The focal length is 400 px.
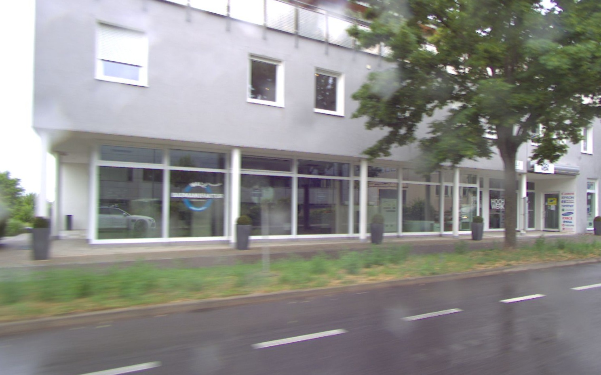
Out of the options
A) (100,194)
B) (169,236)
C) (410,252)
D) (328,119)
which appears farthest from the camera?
(328,119)

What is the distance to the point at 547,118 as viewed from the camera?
12.7m

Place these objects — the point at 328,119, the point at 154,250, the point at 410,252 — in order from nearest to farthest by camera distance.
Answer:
the point at 410,252
the point at 154,250
the point at 328,119

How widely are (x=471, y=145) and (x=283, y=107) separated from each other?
690cm

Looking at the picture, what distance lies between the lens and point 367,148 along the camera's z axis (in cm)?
1233

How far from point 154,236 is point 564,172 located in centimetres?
2138

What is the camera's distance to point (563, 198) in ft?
72.2

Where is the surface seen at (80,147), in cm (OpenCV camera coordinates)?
(-792, -136, 1481)

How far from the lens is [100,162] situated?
39.3 feet

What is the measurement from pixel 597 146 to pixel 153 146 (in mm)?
24449

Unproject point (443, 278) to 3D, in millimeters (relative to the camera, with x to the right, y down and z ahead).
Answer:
(2740, 1672, 7450)

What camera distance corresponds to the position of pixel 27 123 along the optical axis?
1031 centimetres

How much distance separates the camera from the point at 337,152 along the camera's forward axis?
48.2ft

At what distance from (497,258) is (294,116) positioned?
7703 mm

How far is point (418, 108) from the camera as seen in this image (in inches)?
450

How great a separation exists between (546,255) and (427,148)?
3887 millimetres

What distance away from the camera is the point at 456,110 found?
9848mm

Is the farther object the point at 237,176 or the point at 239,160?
the point at 239,160

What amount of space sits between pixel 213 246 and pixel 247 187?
4.20 m

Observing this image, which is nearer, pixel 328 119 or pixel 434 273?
pixel 434 273

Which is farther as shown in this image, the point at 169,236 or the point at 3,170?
the point at 3,170

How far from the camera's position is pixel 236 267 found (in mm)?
7448

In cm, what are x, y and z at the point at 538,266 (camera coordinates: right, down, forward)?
(534, 169, 861)
